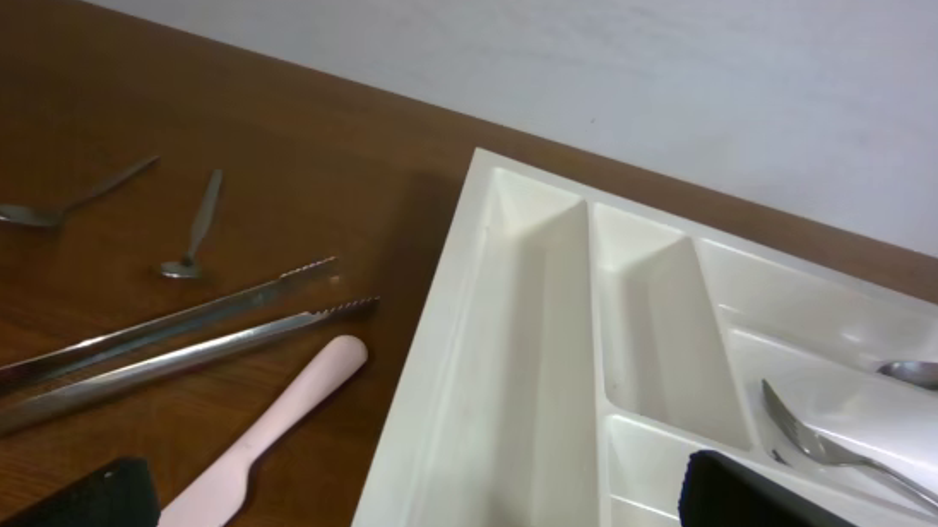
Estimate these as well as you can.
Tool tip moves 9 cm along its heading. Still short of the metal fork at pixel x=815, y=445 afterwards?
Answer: yes
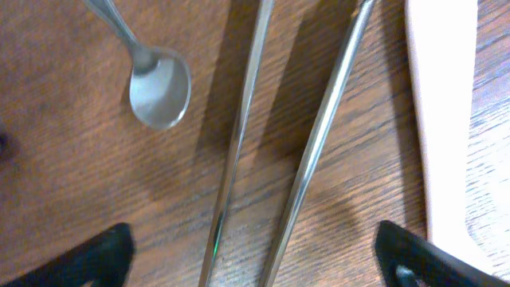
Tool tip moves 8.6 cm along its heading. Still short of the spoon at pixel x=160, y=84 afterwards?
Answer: no
